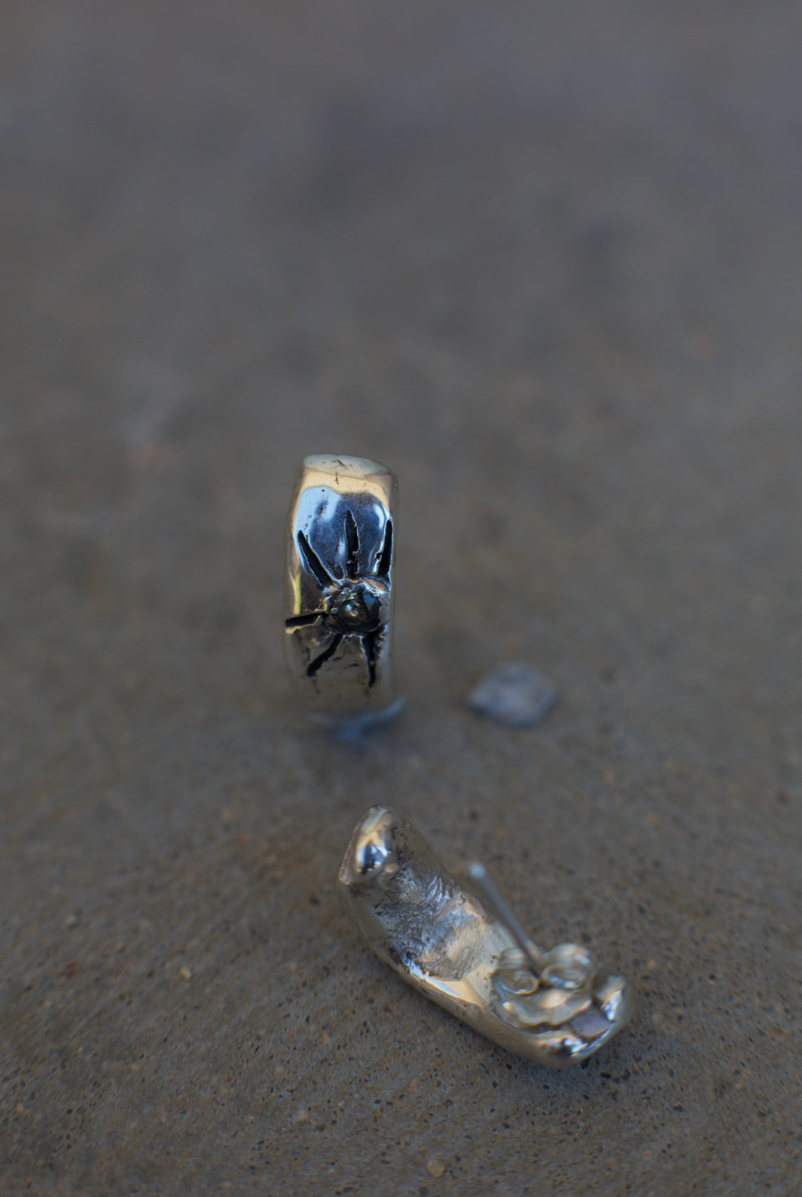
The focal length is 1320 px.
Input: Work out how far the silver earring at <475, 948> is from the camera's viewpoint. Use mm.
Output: About 67 millimeters.
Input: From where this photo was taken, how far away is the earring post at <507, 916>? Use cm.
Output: Approximately 7 centimeters.
